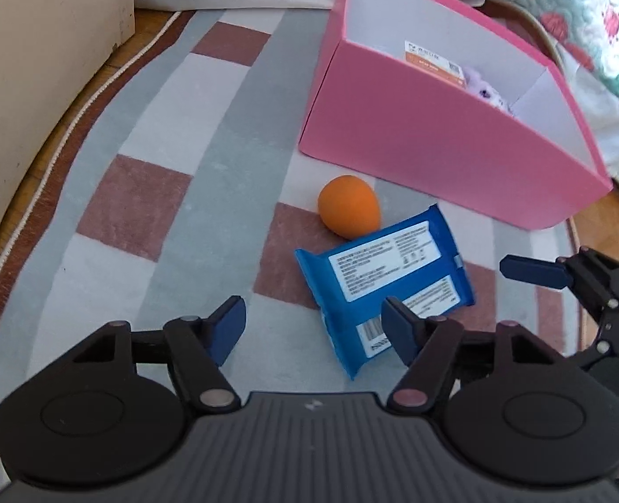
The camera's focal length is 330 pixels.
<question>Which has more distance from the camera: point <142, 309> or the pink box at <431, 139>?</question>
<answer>the pink box at <431, 139></answer>
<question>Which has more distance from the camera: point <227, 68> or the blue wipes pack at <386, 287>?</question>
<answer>point <227, 68></answer>
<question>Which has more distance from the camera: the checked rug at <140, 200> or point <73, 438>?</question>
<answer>the checked rug at <140, 200></answer>
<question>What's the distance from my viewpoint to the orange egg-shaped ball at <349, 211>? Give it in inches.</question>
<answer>about 8.3 inches</answer>
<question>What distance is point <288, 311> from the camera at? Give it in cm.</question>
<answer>about 20.7 centimeters</answer>
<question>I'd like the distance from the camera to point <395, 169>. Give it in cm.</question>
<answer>about 24.9 centimeters</answer>
